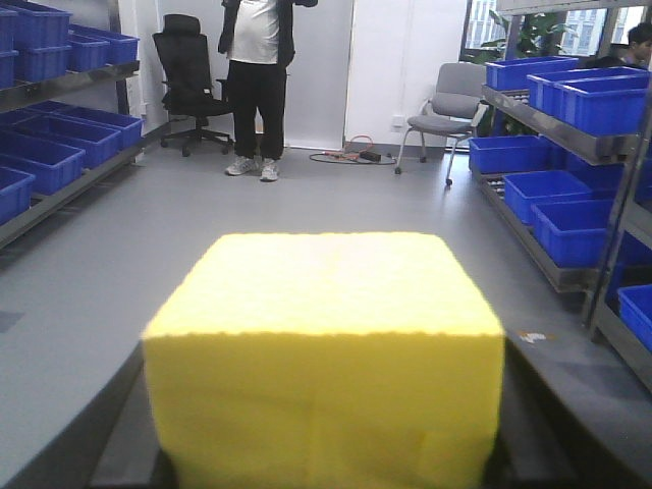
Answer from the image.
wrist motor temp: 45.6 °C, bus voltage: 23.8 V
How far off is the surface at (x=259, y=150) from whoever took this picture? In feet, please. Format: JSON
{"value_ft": 12.3}

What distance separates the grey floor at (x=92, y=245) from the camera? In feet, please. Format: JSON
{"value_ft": 8.0}

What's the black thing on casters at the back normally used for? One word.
Sitting

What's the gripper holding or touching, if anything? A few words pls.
a blurry yellow block

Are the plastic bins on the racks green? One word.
No

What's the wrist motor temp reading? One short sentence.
The wrist motor temp is 45.6 °C.

